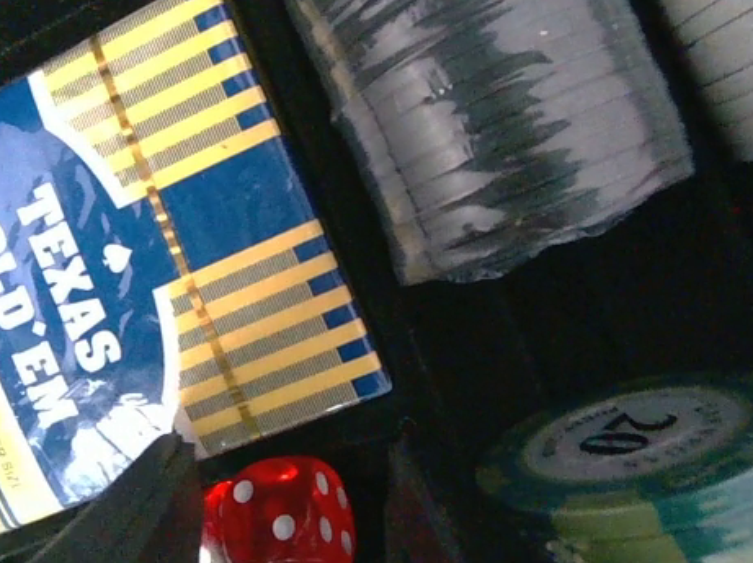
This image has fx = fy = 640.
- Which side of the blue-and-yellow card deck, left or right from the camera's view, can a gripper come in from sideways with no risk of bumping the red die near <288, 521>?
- left
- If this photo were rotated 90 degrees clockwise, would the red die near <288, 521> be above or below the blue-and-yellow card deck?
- below
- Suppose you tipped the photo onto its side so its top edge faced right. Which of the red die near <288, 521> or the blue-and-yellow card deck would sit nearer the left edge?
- the red die
